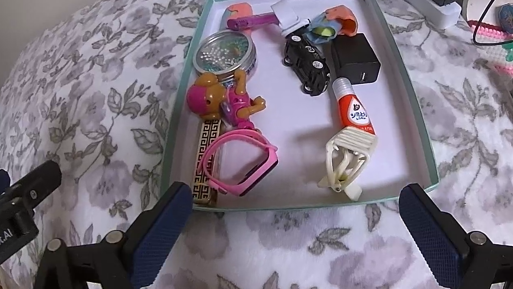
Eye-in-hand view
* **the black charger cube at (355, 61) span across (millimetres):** 45
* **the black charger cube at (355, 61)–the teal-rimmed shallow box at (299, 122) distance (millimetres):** 80
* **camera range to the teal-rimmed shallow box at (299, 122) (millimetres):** 240
